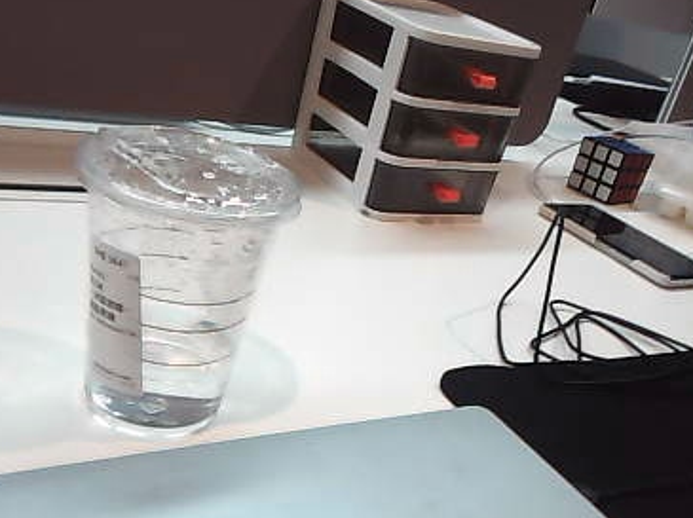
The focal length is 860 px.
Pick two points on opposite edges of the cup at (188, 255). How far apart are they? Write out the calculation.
Physical size ≈ 13.6 cm
Edge pixels: (188, 131), (188, 431)
Apparent size = 431 - 131 = 300 px
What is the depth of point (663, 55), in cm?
170.8
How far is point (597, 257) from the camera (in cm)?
77.4
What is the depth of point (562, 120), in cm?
129.3
